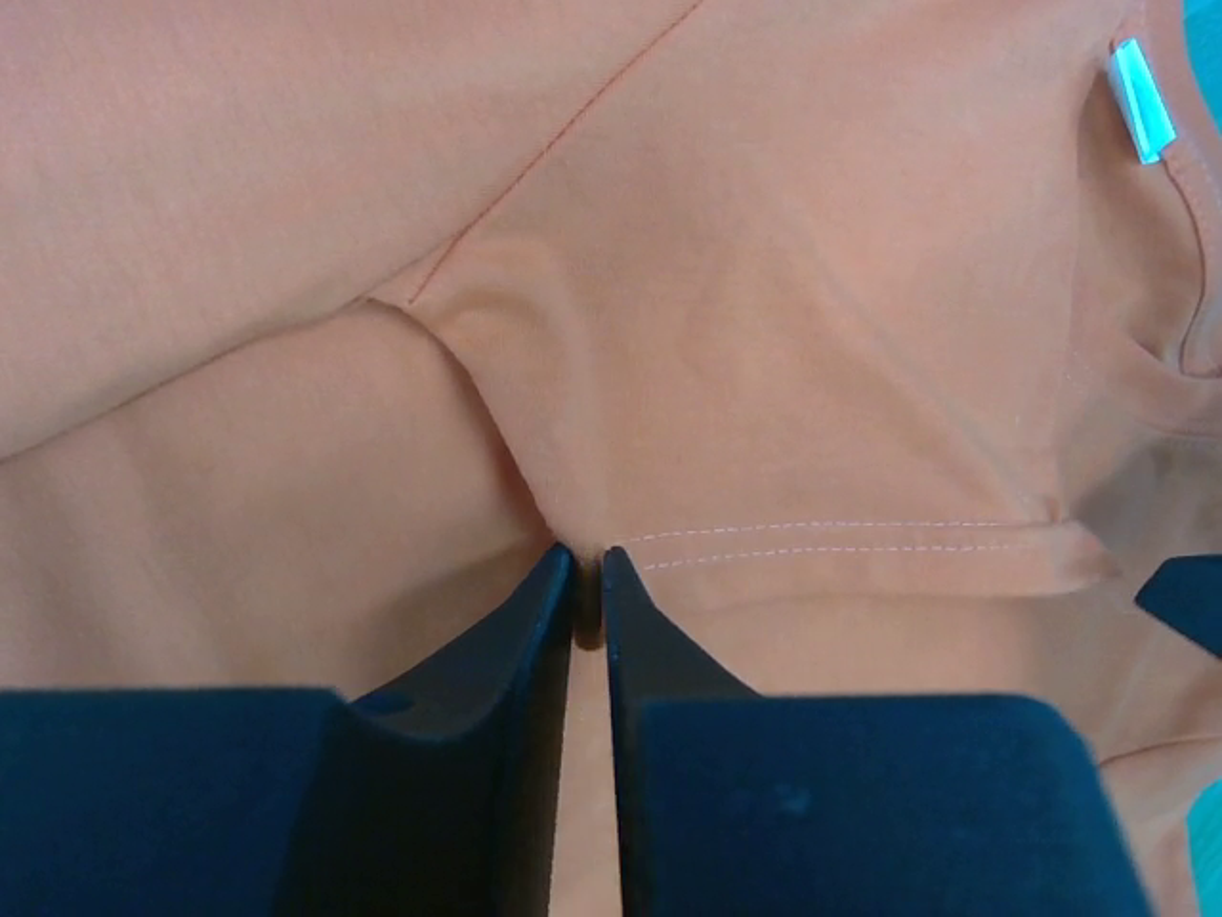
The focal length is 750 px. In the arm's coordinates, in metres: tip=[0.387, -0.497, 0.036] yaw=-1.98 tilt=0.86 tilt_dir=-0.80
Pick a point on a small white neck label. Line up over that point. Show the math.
Small white neck label: at (1131, 77)
Going straight down, the gripper lands at: (576, 557)
Offset right in the image ≈ 0.141 m
Offset up in the image ≈ 0.110 m
Image right, in the arm's axes = (cos(yaw), sin(yaw)) = (cos(-1.98), sin(-1.98)) = (-0.398, -0.917)
Image up, in the arm's axes = (-sin(yaw), cos(yaw)) = (0.917, -0.398)
Move = offset right × image right + offset up × image up = 0.141 × (-0.398, -0.917) + 0.110 × (0.917, -0.398) = (0.045, -0.173) m
Goal = tip + move = (0.387, -0.497) + (0.045, -0.173) = (0.432, -0.670) m
Distance to move = √(0.045² + (-0.173)²) = 0.179 m
Lined up to begin with (within 0.02 m)? 0.179 ≥ 0.02, so no
